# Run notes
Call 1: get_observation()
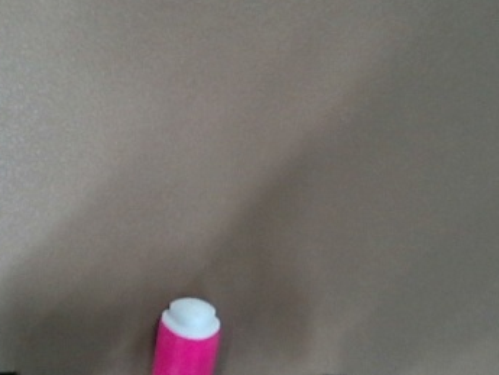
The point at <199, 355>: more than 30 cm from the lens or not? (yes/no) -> No.
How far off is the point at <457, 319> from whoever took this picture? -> 16.0 cm.
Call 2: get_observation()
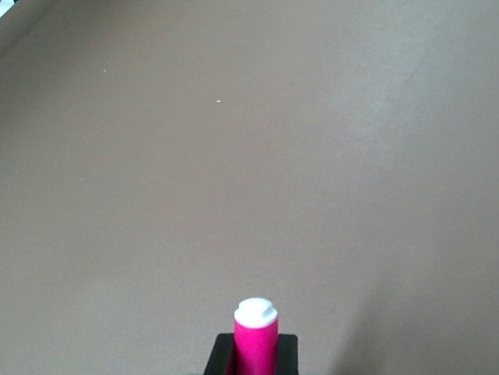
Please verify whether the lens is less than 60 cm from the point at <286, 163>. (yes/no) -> Yes.
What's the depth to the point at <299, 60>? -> 40.3 cm.
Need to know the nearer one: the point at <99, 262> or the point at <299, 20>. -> The point at <99, 262>.
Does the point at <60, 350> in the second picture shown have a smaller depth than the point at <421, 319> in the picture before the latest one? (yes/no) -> No.
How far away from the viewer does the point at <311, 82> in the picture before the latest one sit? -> 14.0 cm.
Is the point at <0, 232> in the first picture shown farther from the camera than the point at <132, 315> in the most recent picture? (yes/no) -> No.
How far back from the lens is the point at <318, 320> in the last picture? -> 29.1 cm.
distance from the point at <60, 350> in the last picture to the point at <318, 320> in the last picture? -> 19.6 cm.
